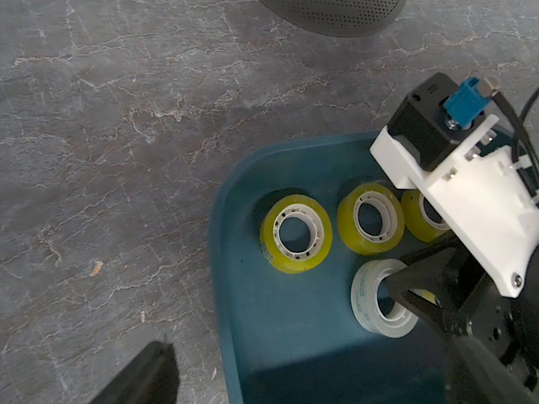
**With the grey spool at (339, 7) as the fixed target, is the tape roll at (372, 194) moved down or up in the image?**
up

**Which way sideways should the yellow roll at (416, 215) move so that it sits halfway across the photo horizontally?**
left

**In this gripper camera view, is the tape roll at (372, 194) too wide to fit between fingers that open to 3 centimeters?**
yes

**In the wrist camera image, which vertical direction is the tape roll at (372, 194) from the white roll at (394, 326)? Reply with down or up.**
up

